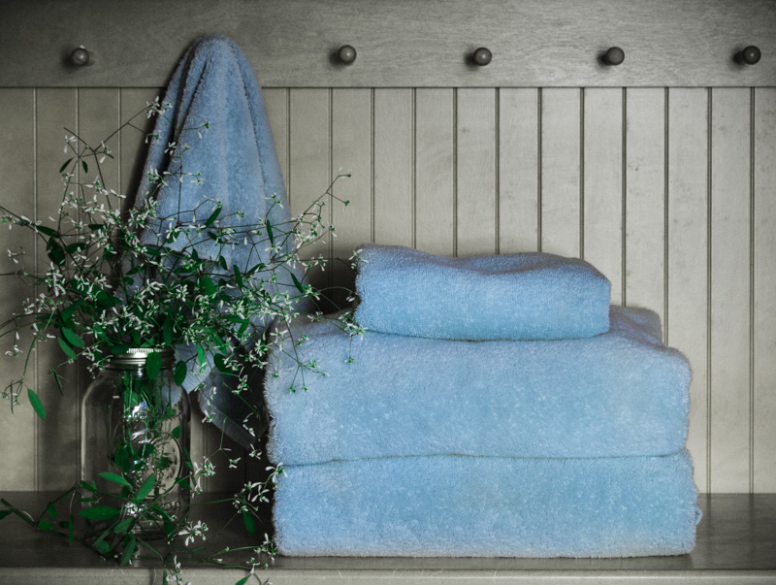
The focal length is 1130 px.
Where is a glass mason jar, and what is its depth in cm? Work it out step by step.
Position in the image: (137, 442)
Edges: (131, 349), (145, 537)
Size in the image = sqrt((145 - 131)^2 + (537 - 349)^2) = 189 px
True size: about 18.0 cm
Depth = focal length * true size / size in the image = 1130 * 18.0 / 189 = 107.6 cm
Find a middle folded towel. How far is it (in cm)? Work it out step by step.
Position in the image: (477, 394)
Edges: (268, 400), (687, 391)
Size in the image = sqrt((687 - 268)^2 + (400 - 391)^2) = 419 px
True size: about 37.2 cm
Depth = focal length * true size / size in the image = 1130 * 37.2 / 419 = 100.3 cm
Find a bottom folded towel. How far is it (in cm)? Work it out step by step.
Position in the image: (490, 506)
Edges: (274, 509), (696, 506)
Size in the image = sqrt((696 - 274)^2 + (509 - 506)^2) = 422 px
True size: about 37.6 cm
Depth = focal length * true size / size in the image = 1130 * 37.6 / 422 = 100.7 cm
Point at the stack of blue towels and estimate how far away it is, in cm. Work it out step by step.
Position in the image: (483, 417)
Edges: (271, 414), (687, 420)
Size in the image = sqrt((687 - 271)^2 + (420 - 414)^2) = 416 px
True size: about 37.1 cm
Depth = focal length * true size / size in the image = 1130 * 37.1 / 416 = 100.8 cm
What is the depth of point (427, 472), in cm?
100.8
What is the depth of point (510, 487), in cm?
100.3
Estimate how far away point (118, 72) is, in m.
1.246
